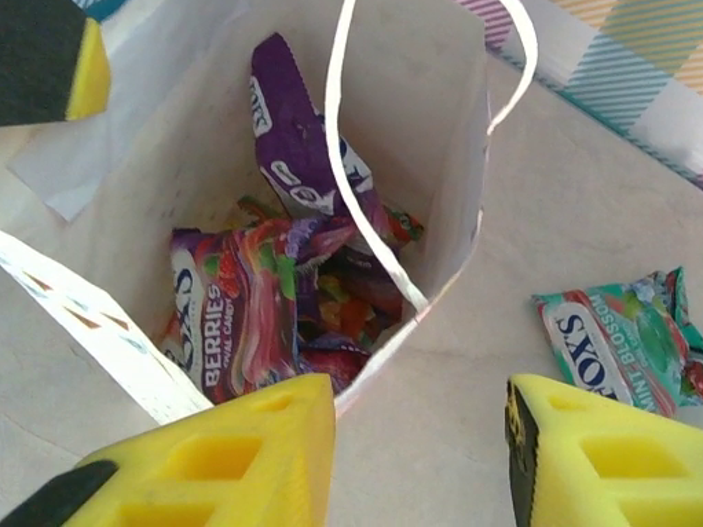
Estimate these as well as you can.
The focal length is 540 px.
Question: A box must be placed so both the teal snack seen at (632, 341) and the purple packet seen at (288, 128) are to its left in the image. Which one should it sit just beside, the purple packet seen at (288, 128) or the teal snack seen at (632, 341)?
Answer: the teal snack

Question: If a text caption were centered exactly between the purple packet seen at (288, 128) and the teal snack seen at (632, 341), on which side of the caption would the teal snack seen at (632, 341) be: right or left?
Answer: right

